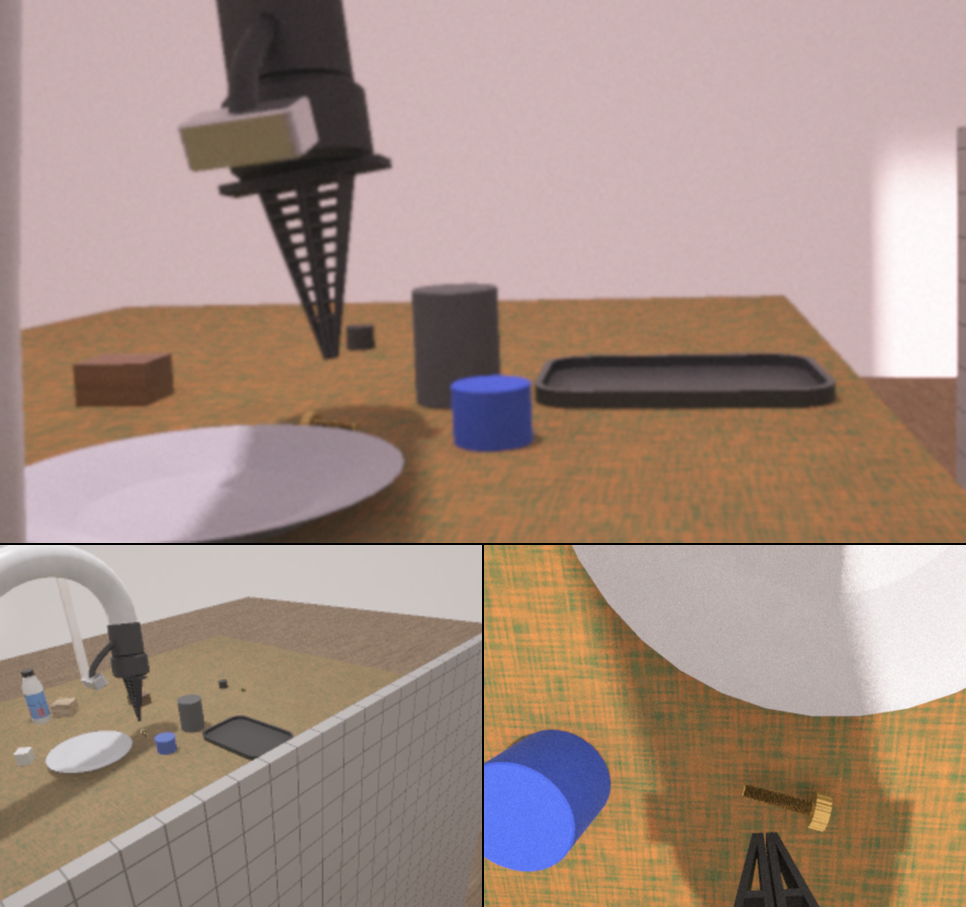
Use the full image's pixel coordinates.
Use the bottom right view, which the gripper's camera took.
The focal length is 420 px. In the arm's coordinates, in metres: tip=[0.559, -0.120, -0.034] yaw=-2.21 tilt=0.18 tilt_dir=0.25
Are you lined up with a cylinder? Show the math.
Cylinder: pixel (541, 799)
Spot straight below the gripper: (770, 768)
Error right in the picture ≈ -0.076 m
Error up in the picture ≈ 0.001 m
Picture right, in the arm's axes = (cos(yaw), sin(yaw)) = (cos(-2.21), sin(-2.21)) = (-0.597, -0.803)
Picture up, in the arm's axes = (-sin(yaw), cos(yaw)) = (0.803, -0.597)
Move = error right × picture right + error up × picture up = -0.076 × (-0.597, -0.803) + 0.001 × (0.803, -0.597) = (0.046, 0.060) m
New position = tip + move = (0.559, -0.120) + (0.046, 0.060) = (0.605, -0.060) m
Length of the move = √(0.046² + 0.060²) = 0.076 m
Lined up (within 0.02 m)? 0.076 ≥ 0.02, so no
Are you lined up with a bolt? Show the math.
Bolt: pixel (812, 807)
Spot straight below the gripper: (770, 768)
Error right in the picture ≈ 0.016 m
Error up in the picture ≈ -0.012 m
Picture right, in the arm's axes = (cos(yaw), sin(yaw)) = (cos(-2.21), sin(-2.21)) = (-0.597, -0.803)
Picture up, in the arm's axes = (-sin(yaw), cos(yaw)) = (0.803, -0.597)
Move = error right × picture right + error up × picture up = 0.016 × (-0.597, -0.803) + (-0.012) × (0.803, -0.597) = (-0.019, -0.006) m
New position = tip + move = (0.559, -0.120) + (-0.019, -0.006) = (0.540, -0.126) m
Length of the move = √((-0.019)² + (-0.006)²) = 0.01992 m
Lined up (within 0.02 m)? 0.01992 < 0.02, so yes
